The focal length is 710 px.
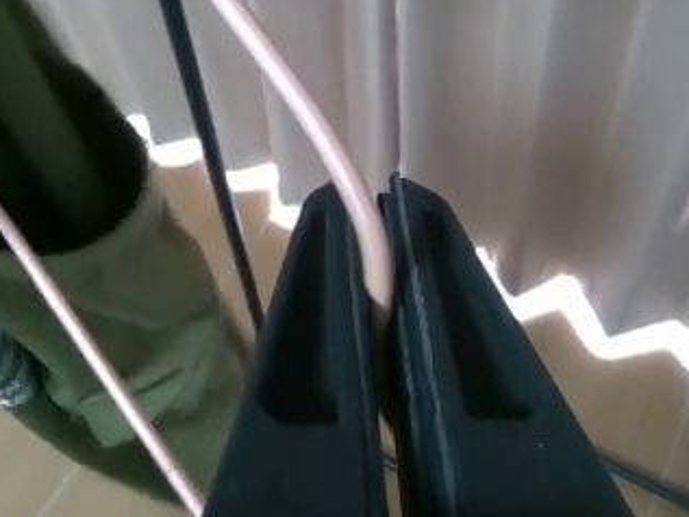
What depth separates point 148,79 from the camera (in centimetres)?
123.7

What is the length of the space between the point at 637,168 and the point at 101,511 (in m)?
0.945

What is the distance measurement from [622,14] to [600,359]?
0.627 m

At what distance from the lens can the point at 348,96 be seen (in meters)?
1.031

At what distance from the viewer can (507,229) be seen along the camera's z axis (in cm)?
114.0

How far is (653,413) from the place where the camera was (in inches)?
44.94

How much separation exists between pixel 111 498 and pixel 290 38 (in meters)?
0.768

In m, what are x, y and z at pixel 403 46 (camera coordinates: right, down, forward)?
(0.077, -0.275, 0.914)

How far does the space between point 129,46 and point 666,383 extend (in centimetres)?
104.4

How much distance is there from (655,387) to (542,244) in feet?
0.978

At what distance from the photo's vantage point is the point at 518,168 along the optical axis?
102.0 cm

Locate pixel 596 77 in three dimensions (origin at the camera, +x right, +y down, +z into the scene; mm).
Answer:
(298, -214, 836)

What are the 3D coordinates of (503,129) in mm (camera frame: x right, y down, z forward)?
(217, -176, 968)

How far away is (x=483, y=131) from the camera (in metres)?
0.985

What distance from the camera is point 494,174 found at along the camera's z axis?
1050 mm

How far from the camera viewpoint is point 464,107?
3.137ft

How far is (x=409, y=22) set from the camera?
2.883 ft

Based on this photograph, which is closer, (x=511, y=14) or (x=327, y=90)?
(x=511, y=14)

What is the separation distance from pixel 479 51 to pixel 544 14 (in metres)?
0.098
